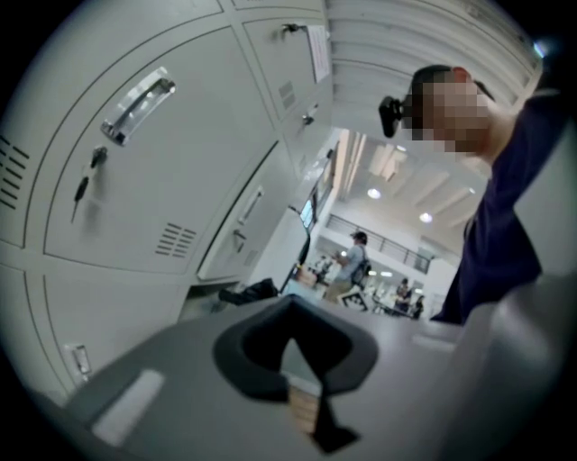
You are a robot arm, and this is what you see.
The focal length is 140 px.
Estimate how far from the lens point 358,172 is. [centimetres] Use a full sentence. -> The range from the camera to point 358,172 is 451.9 cm.
Estimate how far from the lens point 246,167 is. [centimetres] Use a full sentence. -> The range from the camera to point 246,167 is 28.2 cm.
Estimate how far from the lens point 240,261 is. [centimetres] Use a full sentence. -> The range from the camera to point 240,261 is 40.7 cm.
Estimate how far from the lens point 240,122 is. [centimetres] Use a full sentence. -> The range from the camera to point 240,122 is 21.0 cm.
Estimate how far from the lens point 176,226 is. [centimetres] Use a full sentence. -> The range from the camera to point 176,226 is 19.1 cm.
Estimate how far from the lens point 261,113 is. [centimetres] Use a full sentence. -> The range from the camera to point 261,113 is 24.1 cm.
What's the spatial distance between point 240,122 and point 176,226 in centimetres? Use a full sentence. -> The distance separating point 240,122 and point 176,226 is roughly 22.3 cm.
If I'm looking through this camera, how far away is point 165,219 in centimetres? Use a full sentence. -> The photo places point 165,219 at a depth of 17.0 cm.
